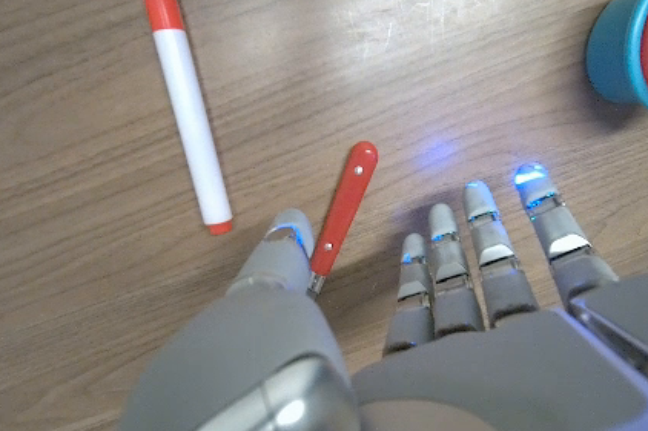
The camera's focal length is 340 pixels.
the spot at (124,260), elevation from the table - 0 mm
